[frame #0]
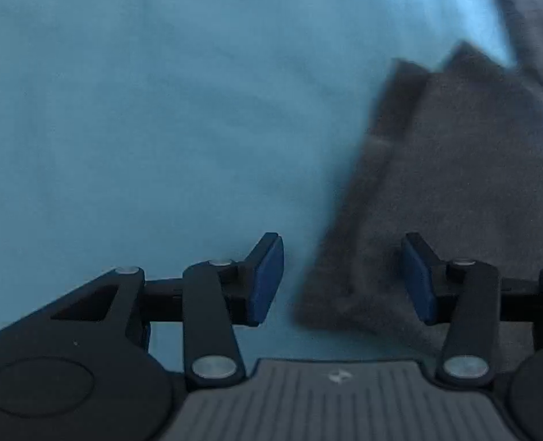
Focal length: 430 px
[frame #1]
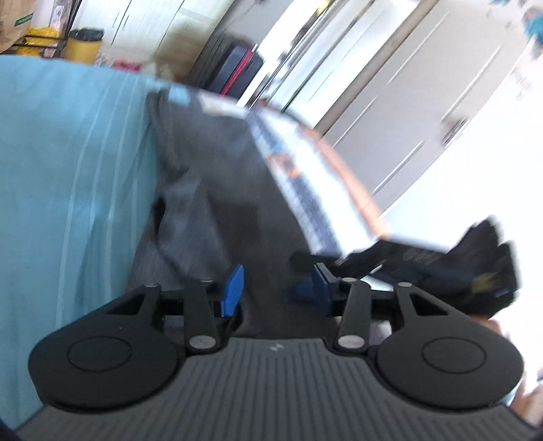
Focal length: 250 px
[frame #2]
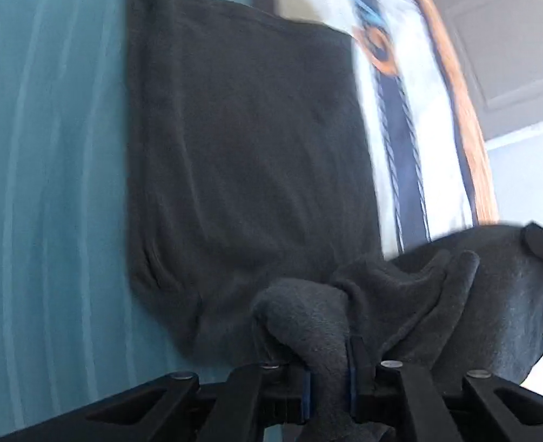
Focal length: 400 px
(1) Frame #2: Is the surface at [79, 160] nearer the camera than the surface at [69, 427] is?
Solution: no
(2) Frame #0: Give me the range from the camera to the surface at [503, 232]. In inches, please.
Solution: It's 7 in away.
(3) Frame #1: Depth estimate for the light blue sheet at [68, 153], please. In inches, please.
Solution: Roughly 8 in from the viewpoint.
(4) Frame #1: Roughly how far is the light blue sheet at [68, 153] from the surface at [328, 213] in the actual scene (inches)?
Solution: Straight line: 16 in.
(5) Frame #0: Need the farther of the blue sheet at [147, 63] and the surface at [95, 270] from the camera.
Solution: The blue sheet at [147, 63].
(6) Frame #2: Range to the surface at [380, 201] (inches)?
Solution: About 15 in from the camera.
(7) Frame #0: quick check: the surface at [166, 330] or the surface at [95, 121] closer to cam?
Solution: The closer one is the surface at [166, 330].
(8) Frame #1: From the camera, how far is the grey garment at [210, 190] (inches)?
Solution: The camera is 11 in from the grey garment at [210, 190].
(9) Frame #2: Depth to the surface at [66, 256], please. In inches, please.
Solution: Estimated at 8 in.
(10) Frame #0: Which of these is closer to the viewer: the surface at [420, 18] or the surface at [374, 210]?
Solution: The surface at [374, 210] is nearer.
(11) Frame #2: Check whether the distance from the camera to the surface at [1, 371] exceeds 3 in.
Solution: yes
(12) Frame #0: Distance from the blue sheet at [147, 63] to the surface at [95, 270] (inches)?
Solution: Straight line: 4 in.
